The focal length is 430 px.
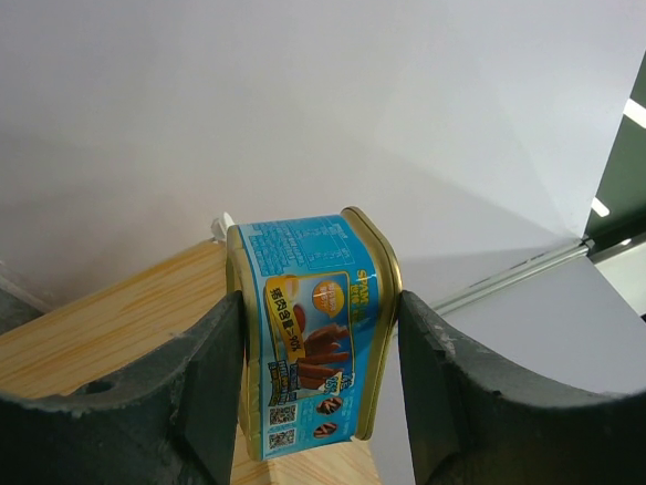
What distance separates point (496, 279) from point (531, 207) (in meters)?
0.22

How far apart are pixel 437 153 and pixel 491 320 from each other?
0.50 meters

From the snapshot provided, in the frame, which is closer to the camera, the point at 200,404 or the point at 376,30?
the point at 200,404

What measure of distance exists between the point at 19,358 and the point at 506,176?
706 millimetres

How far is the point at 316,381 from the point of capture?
0.15 metres

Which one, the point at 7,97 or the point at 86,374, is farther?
the point at 7,97

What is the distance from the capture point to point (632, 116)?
98.5 centimetres

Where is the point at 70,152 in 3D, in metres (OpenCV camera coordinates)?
(-0.267, -0.095, 0.457)

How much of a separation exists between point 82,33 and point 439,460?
451 mm

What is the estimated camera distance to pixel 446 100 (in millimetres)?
566

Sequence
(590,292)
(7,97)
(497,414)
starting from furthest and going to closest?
(590,292)
(7,97)
(497,414)

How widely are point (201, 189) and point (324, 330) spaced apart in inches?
17.35

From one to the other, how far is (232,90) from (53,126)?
0.601 feet

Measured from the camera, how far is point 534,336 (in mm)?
919

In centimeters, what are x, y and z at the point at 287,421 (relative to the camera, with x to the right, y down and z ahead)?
(-1.3, 6.5, 15.7)

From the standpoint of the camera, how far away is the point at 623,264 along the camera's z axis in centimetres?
140.7

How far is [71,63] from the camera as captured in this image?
1.326 ft

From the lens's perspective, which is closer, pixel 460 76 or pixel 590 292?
pixel 460 76

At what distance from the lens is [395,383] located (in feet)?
3.06

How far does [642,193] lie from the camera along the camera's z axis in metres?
1.25

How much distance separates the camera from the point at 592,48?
1.920 ft

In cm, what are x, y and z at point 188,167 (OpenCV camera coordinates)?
(-16.0, -8.9, 51.7)

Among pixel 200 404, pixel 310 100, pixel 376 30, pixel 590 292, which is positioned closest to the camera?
pixel 200 404
